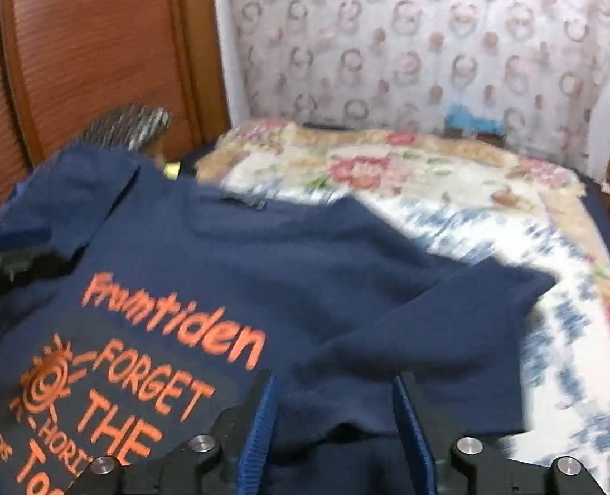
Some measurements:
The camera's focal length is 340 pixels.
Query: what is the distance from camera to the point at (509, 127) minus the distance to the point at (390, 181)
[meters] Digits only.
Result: 0.60
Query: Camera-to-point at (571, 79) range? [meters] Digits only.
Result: 1.26
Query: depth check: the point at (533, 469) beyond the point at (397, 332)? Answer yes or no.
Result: no
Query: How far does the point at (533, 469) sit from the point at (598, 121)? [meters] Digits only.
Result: 2.15
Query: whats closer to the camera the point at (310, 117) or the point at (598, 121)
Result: point at (598, 121)
